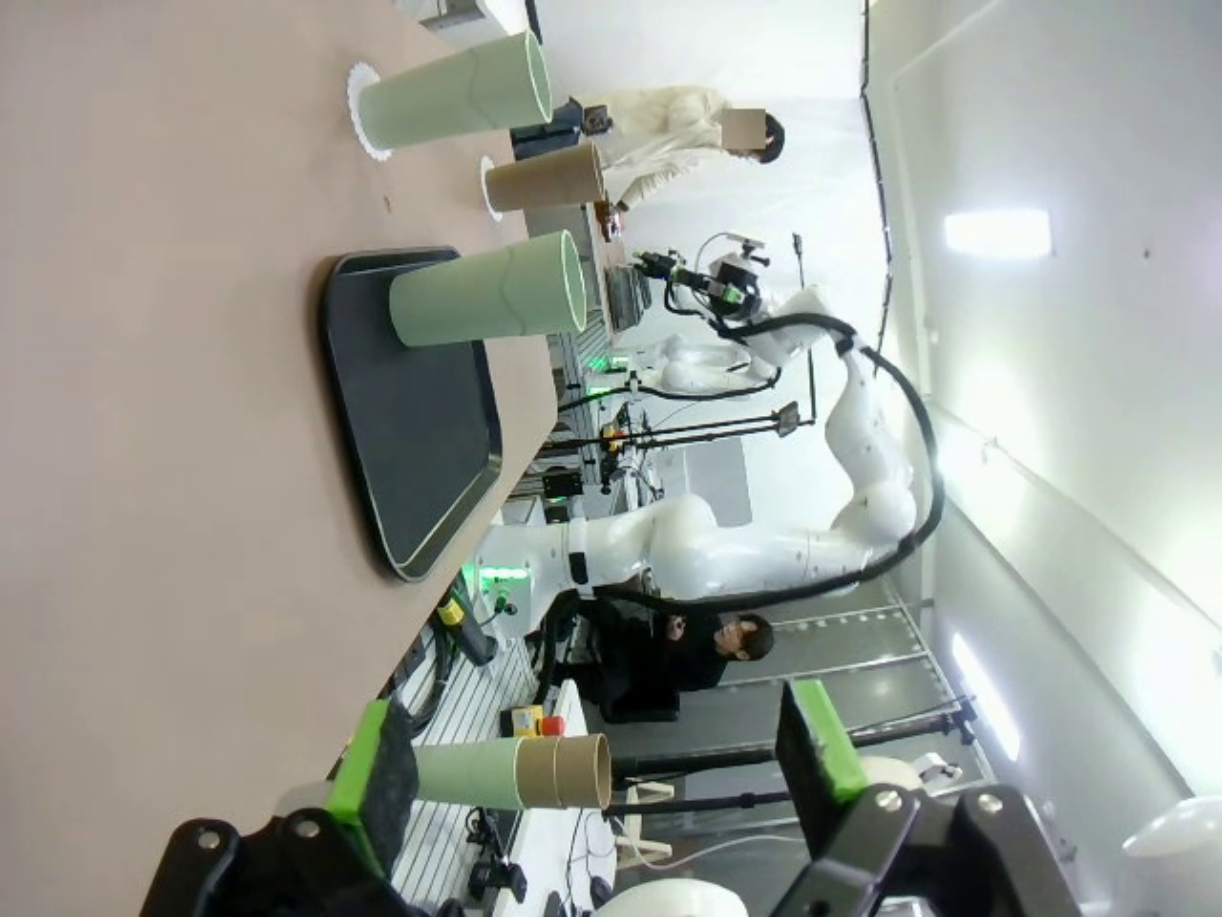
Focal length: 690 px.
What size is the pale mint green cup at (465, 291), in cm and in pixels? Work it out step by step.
Physical size ~ 16.8 cm
Opposite edges: (391, 298), (583, 280)
Size in pixels = sqrt((583 - 391)**2 + (298 - 280)**2) = 193 px
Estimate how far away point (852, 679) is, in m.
3.809
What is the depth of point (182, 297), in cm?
31.1
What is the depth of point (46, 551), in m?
0.211
